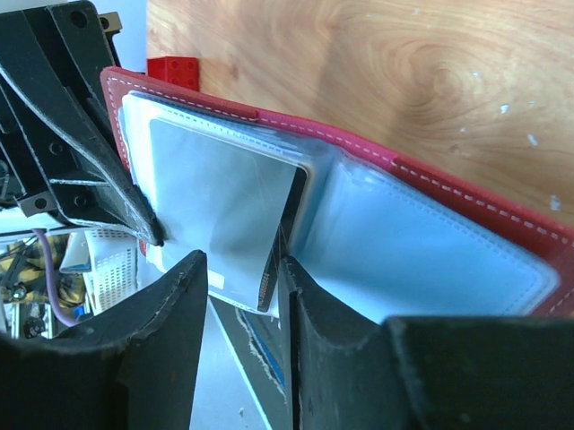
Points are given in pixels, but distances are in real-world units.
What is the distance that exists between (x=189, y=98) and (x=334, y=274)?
75mm

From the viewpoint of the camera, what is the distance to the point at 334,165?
0.378ft

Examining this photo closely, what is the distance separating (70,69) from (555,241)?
19.6 centimetres

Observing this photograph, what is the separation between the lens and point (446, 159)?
0.508 ft

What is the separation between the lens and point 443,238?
10.5 cm

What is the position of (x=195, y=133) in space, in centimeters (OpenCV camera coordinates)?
(-3.0, -2.6, 12.3)

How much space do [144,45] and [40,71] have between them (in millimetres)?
531

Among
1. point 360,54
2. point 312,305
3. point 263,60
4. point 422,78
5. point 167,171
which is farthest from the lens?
point 263,60

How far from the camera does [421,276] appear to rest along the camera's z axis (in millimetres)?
113

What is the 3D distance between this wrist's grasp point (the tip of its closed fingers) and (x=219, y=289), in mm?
24

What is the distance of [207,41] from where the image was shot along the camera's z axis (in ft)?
1.162

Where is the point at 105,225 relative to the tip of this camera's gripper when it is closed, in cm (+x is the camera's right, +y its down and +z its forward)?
(-7.4, -1.2, 3.8)

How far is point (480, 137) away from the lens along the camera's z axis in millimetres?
142

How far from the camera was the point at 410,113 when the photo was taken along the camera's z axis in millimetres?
167

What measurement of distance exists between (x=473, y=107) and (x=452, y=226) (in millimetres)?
63

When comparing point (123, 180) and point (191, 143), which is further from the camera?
point (123, 180)

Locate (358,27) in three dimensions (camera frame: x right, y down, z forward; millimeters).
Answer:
(34, -90, 187)

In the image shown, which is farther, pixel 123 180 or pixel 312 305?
pixel 123 180

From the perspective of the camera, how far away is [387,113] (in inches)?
7.00

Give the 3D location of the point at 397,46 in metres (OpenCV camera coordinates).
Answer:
(0.047, -0.073, 0.168)

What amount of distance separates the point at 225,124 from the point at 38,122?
4.61 inches

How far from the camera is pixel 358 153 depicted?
111 mm

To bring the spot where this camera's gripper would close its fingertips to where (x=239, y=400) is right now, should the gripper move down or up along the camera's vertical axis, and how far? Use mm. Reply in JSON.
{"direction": "down", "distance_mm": 171}

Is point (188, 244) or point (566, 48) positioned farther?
point (188, 244)

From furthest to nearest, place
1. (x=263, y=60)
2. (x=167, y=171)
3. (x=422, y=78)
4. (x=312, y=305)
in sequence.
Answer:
1. (x=263, y=60)
2. (x=422, y=78)
3. (x=167, y=171)
4. (x=312, y=305)

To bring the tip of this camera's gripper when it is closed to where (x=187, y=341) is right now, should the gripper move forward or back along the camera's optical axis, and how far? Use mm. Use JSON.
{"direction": "back", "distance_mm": 44}

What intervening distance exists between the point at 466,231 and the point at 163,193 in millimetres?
103
